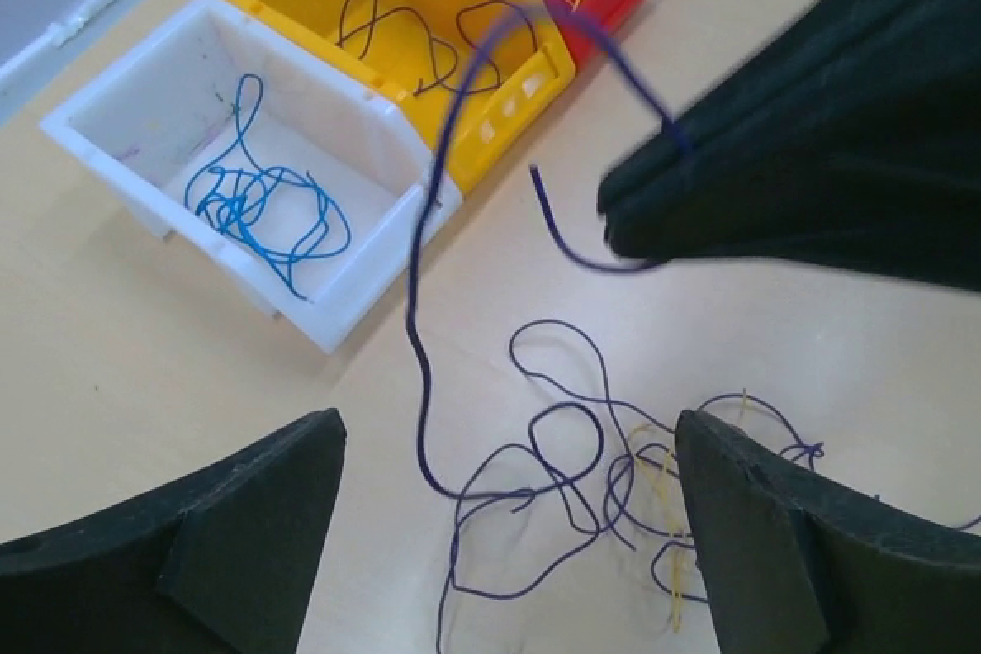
Question: Suppose the picture is rotated 270 degrees clockwise. Is the white bin at [152, 119] then in the bottom or top half?
Answer: bottom

Question: After a horizontal flip (left swapped with right), which half of the image would the white bin at [152, 119] be in, right or left?
Answer: right

